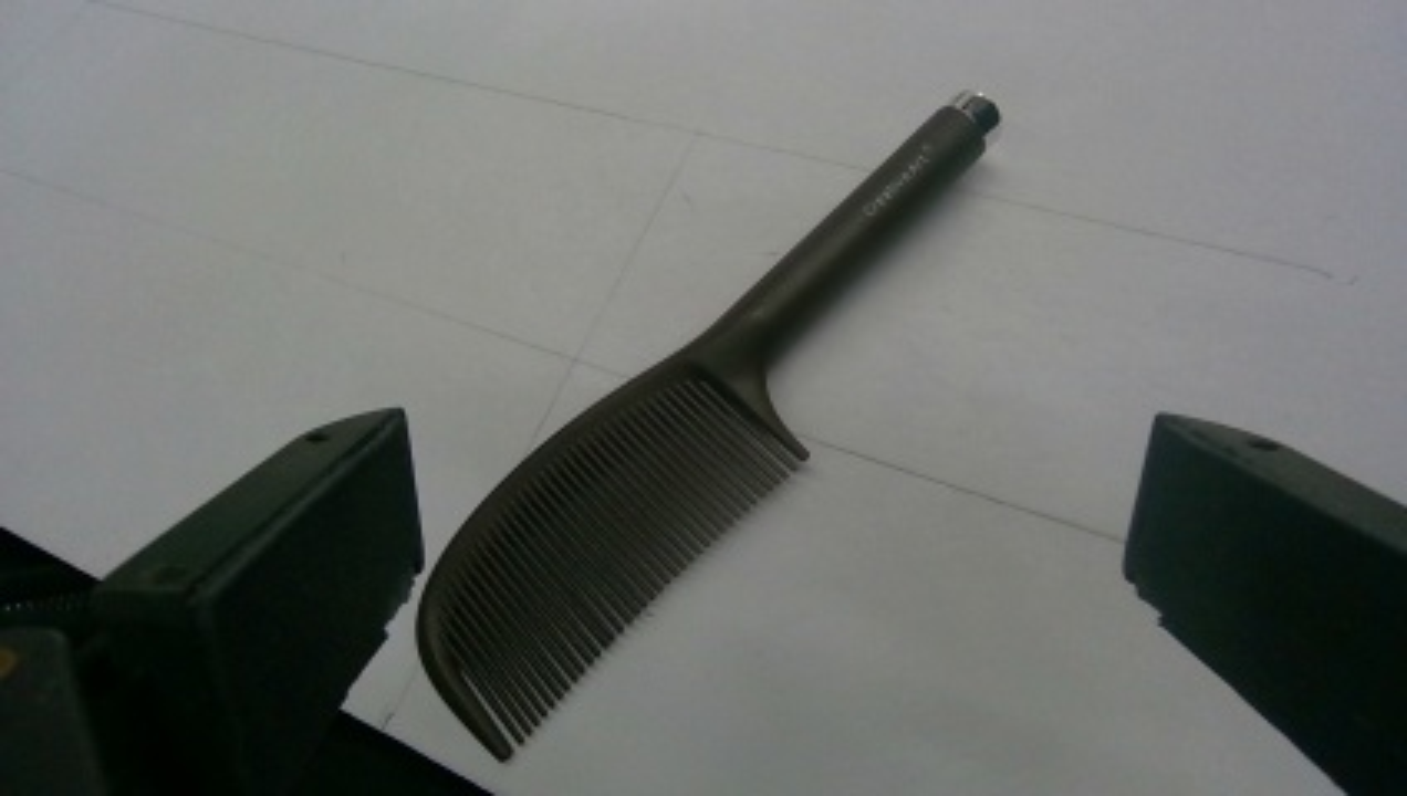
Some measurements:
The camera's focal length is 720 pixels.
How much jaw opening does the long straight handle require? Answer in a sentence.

It measures about 15 millimeters.

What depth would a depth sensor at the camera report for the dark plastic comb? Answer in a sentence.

I'd estimate 190 millimeters.

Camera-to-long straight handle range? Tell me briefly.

197 millimeters.

